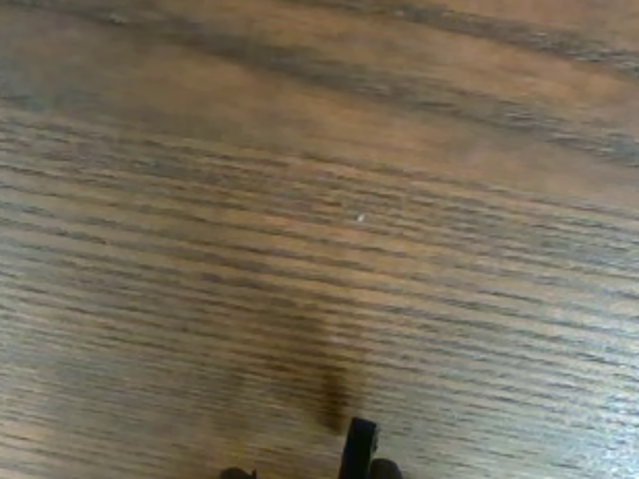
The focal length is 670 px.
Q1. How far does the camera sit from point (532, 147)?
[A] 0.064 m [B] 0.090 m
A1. B

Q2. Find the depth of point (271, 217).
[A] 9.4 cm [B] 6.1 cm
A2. A

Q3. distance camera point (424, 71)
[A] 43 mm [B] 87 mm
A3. B

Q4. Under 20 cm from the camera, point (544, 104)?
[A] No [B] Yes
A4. B

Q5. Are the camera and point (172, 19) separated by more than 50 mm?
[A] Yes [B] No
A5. A

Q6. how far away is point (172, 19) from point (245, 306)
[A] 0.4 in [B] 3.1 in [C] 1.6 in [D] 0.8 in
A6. C

